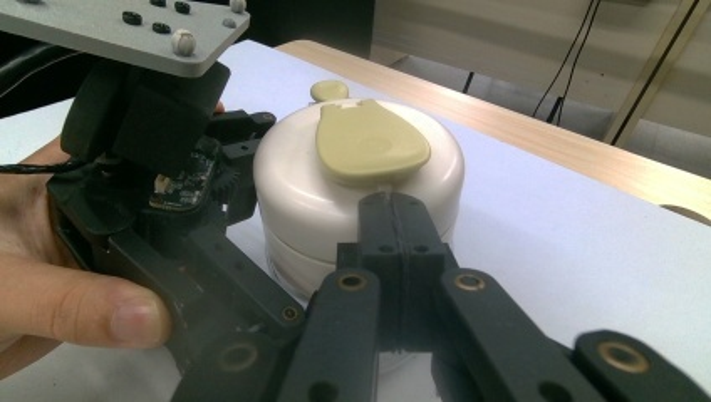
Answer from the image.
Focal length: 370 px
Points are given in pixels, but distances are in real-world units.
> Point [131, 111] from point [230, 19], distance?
0.044 m
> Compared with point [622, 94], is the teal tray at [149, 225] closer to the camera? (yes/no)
I can't see the teal tray here.
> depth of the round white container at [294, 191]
0.099 m
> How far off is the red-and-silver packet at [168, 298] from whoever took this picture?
No red-and-silver packet in view, so I can't say.
